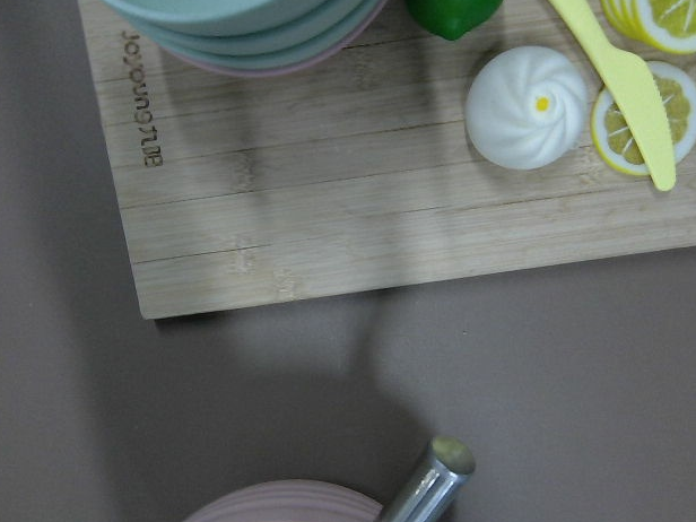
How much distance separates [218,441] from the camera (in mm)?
326

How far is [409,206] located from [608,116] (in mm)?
116

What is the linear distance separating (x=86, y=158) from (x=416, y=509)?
25.2 cm

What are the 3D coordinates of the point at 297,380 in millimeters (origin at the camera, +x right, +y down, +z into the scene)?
(-31, 73, 320)

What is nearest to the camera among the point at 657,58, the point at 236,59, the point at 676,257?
the point at 236,59

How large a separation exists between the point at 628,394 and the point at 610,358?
2.7 centimetres

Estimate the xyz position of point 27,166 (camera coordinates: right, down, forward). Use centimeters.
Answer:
(-18.3, -5.4, 29.8)

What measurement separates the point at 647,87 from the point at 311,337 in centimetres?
23.0

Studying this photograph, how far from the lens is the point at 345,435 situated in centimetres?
32.6

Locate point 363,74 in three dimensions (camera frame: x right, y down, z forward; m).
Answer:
(0.008, -0.100, 0.281)

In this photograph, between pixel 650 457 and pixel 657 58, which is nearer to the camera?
pixel 657 58

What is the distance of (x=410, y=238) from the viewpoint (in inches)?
11.60

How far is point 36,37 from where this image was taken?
0.944 ft

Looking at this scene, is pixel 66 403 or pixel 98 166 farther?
pixel 66 403

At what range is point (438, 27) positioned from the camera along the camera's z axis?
0.823 ft

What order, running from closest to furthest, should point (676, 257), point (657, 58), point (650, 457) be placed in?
point (657, 58) < point (676, 257) < point (650, 457)

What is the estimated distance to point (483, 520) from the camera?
33.4 centimetres

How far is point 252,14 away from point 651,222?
245 millimetres

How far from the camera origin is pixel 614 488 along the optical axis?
1.083ft

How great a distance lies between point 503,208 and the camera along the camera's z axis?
0.292 metres

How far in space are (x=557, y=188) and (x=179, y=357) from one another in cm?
24.2

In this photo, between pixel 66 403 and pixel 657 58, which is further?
pixel 66 403

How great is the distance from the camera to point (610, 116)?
28.1 cm
